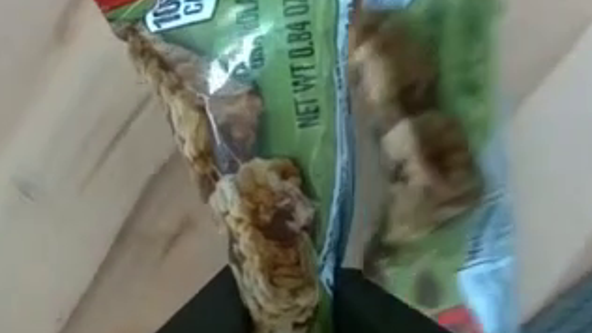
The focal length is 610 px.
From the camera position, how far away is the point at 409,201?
0.13 meters

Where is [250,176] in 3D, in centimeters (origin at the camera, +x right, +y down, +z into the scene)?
(-0.7, 0.1, 8.6)

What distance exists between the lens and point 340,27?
0.288 feet

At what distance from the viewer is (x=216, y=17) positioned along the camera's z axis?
84 mm

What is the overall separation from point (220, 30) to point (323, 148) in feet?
0.07

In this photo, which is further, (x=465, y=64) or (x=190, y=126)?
(x=465, y=64)

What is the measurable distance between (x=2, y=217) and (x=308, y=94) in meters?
0.08

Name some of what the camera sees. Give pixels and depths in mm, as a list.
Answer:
- green bar (274, 201): 86 mm

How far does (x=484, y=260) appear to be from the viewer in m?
0.14

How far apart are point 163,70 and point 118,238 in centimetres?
6.2

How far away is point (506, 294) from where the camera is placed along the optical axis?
14.2cm

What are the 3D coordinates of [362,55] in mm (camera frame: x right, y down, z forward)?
(13, -22, 121)

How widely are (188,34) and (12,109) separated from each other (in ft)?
0.21

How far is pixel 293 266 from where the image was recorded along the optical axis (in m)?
0.09

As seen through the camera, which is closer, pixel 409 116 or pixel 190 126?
pixel 190 126

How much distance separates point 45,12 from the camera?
0.12m

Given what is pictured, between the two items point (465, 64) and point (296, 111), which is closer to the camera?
point (296, 111)

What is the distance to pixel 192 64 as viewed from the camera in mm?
85
